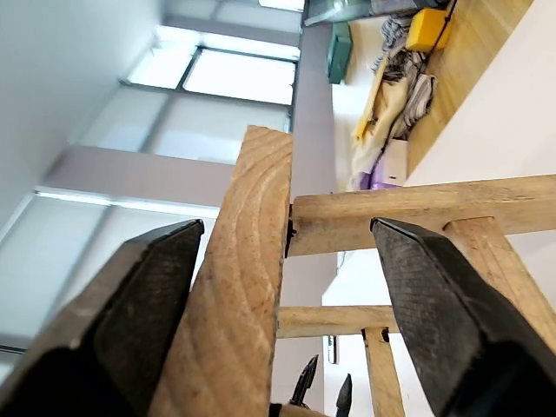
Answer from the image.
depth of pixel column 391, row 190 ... 11.2 cm.
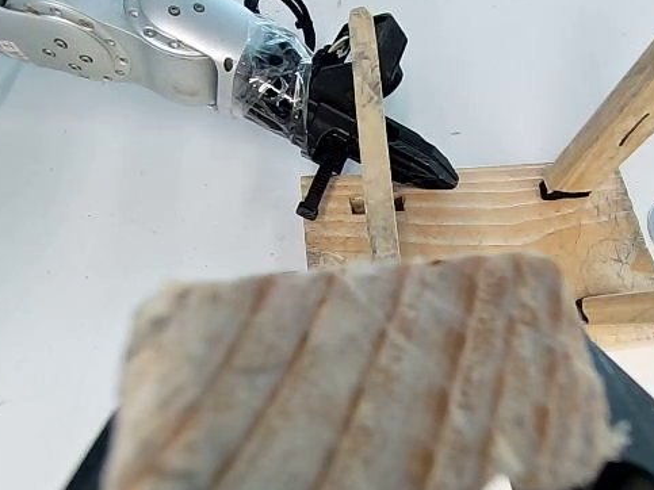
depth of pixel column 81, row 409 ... 24.2 cm.
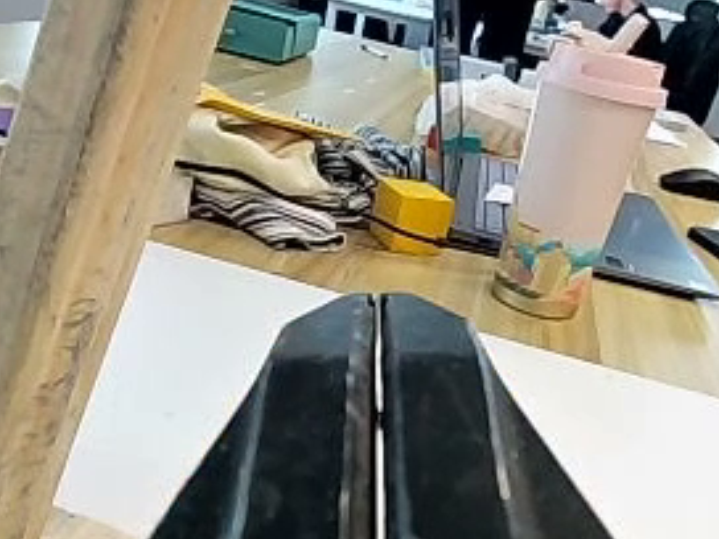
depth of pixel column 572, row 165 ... 50.5 cm.
